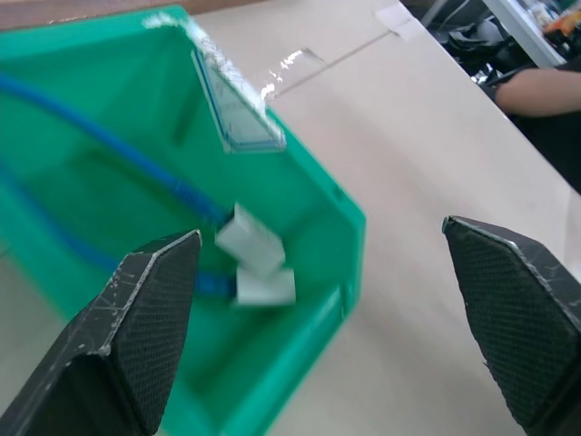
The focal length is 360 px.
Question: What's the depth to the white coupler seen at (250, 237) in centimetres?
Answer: It's 19.0 cm away.

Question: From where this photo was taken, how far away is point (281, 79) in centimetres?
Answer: Close to 32.1 cm.

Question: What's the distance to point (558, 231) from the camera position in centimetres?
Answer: I'd say 43.3 cm.

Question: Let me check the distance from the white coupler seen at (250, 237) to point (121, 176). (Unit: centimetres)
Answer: Around 8.1 cm, point to point.

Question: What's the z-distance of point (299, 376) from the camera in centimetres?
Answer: Approximately 15.2 cm.

